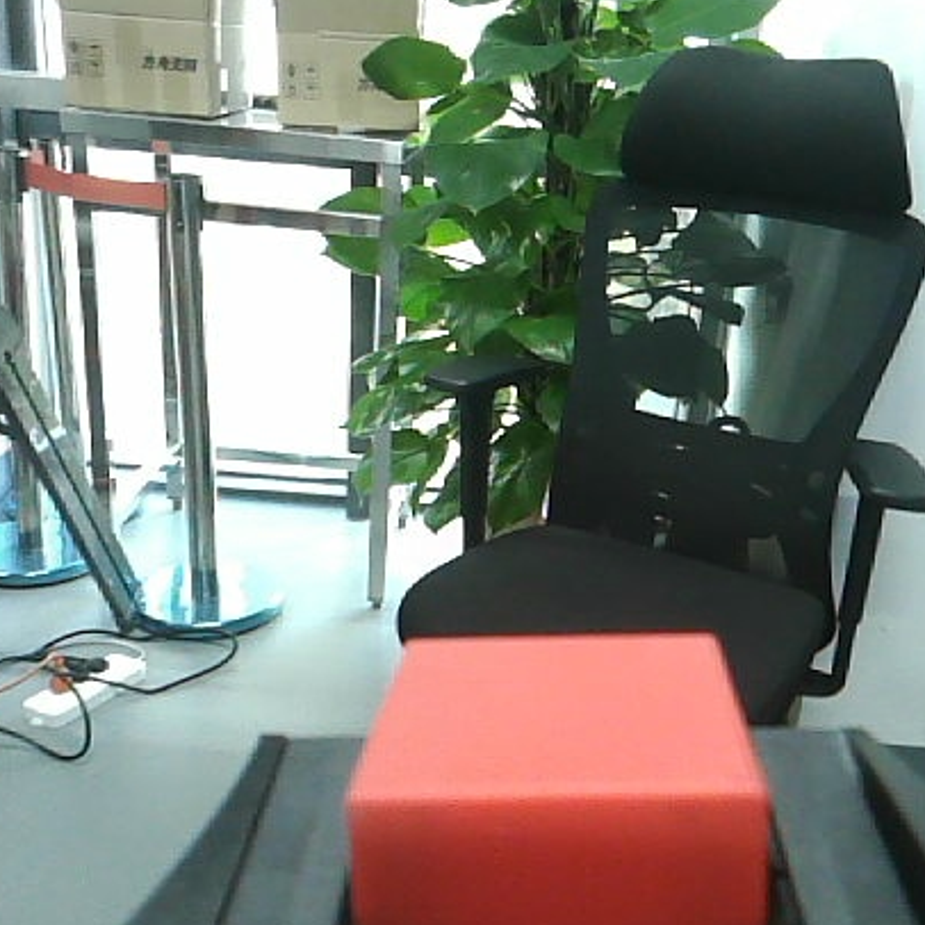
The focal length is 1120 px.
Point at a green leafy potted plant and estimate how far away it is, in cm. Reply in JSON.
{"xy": [481, 144], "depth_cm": 181.5}
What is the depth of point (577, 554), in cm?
160.0
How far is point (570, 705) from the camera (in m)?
0.089
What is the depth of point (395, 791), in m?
0.078
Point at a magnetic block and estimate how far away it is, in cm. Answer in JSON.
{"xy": [561, 821], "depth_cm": 7.8}
